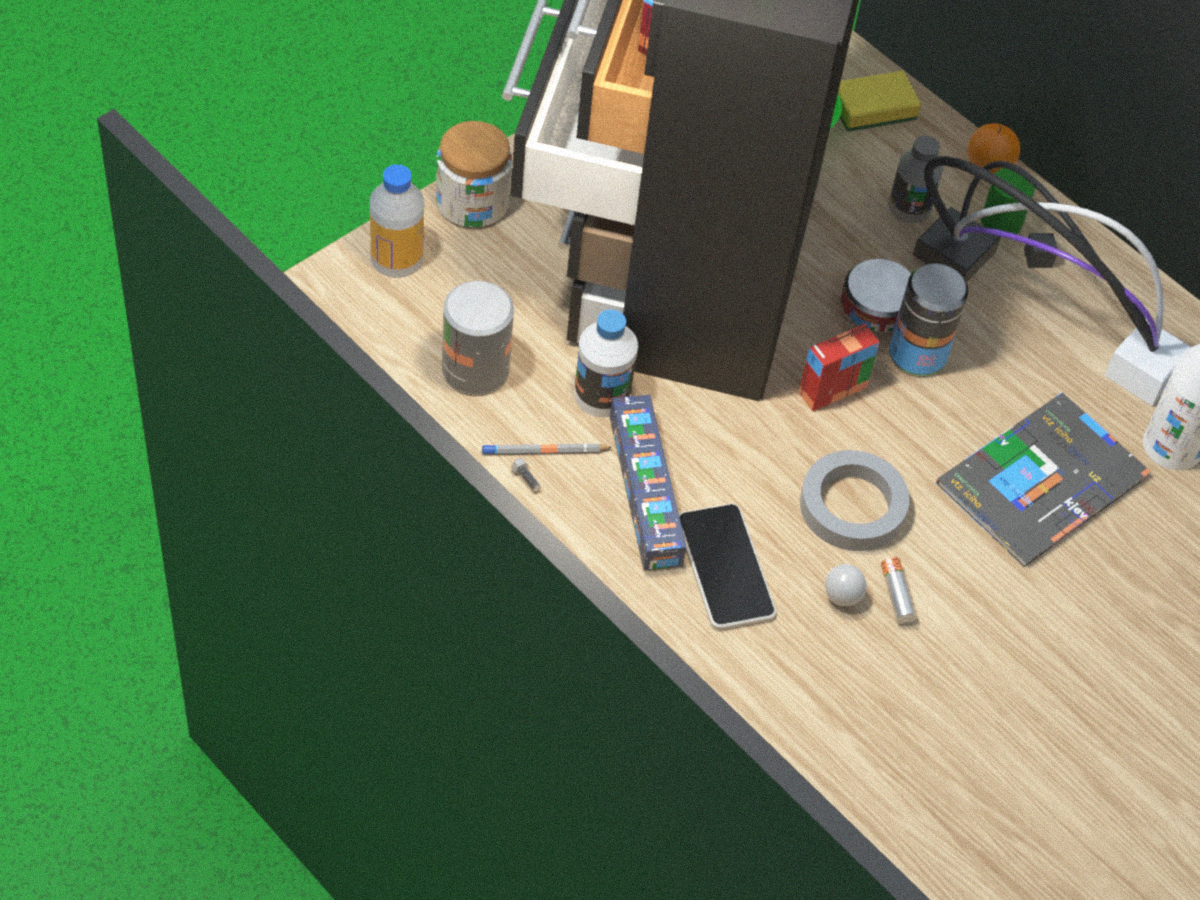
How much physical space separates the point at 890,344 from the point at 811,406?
0.125 metres

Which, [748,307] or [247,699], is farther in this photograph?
[247,699]

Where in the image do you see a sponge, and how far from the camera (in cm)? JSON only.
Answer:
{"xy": [877, 101], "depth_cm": 271.8}

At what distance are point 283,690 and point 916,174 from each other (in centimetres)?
95.3

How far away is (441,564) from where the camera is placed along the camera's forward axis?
2.094 m

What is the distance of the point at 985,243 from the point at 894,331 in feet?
0.608

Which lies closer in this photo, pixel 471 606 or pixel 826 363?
pixel 471 606

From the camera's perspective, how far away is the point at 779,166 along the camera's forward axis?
218.2 cm

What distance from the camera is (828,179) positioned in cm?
267.6

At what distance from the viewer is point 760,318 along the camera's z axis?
7.761ft

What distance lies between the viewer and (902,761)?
87.78 inches

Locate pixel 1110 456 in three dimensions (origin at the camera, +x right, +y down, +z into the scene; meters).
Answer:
(0.552, 0.007, 2.455)

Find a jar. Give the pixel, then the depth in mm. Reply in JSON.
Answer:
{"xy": [473, 174], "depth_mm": 2517}

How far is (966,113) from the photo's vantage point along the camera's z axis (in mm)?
3067

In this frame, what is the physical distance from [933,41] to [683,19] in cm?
105.6

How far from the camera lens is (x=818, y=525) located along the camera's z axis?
236.4 cm

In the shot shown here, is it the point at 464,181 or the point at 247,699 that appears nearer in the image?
the point at 464,181

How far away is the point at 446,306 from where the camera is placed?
93.74 inches

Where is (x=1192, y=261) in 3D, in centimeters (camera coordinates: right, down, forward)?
(75.3, -23.9, 288.6)
